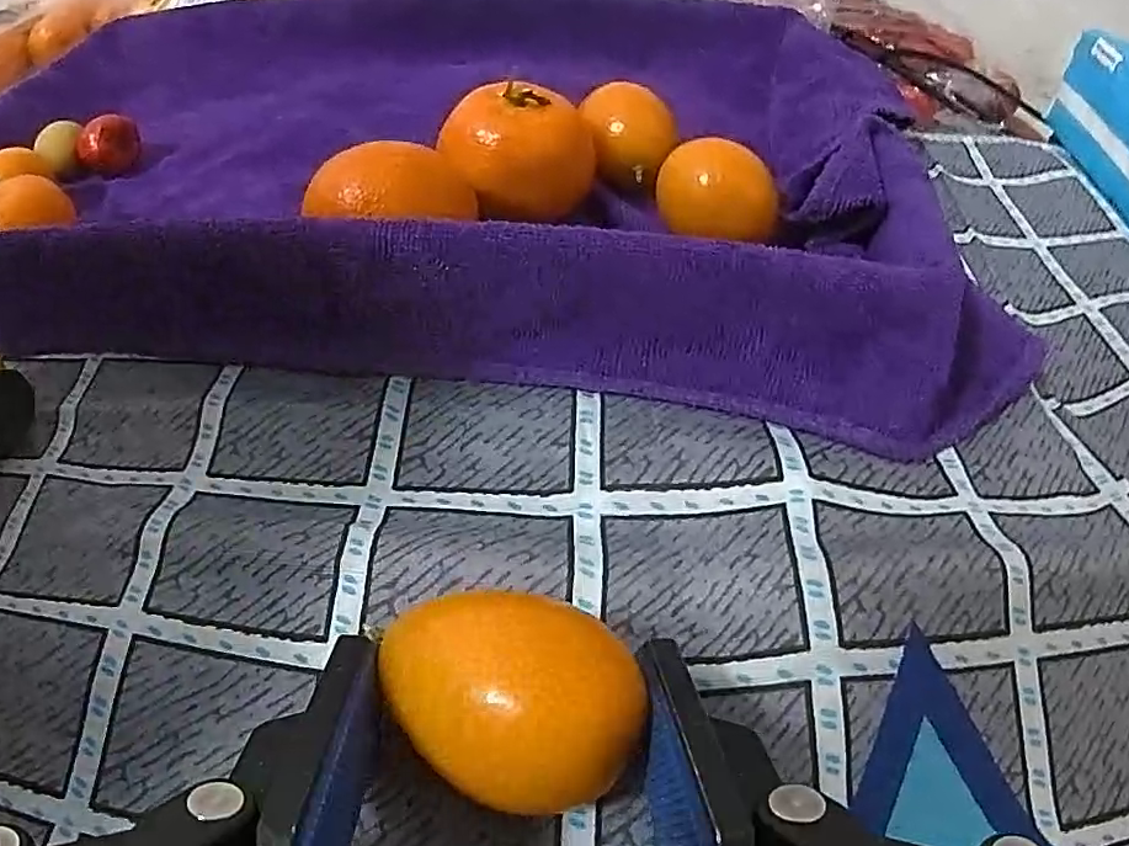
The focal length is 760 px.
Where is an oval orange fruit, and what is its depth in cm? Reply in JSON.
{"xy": [515, 693], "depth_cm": 9.8}
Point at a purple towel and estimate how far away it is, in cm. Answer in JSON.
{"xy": [857, 333], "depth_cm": 14.5}
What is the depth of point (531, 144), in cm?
18.1
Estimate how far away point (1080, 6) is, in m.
0.273
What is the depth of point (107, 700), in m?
0.119
